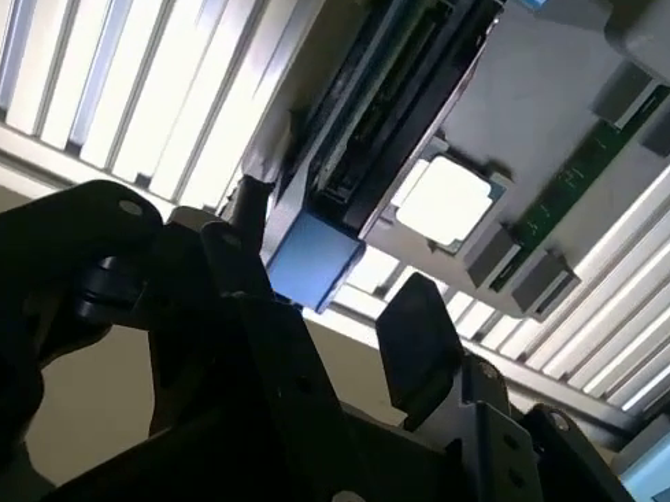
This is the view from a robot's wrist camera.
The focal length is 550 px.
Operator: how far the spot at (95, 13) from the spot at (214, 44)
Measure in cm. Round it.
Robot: 6 cm
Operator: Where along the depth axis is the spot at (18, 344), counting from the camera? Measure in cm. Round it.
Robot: 7 cm
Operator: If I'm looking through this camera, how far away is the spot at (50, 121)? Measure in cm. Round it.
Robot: 29 cm
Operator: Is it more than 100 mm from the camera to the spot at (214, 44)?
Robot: yes
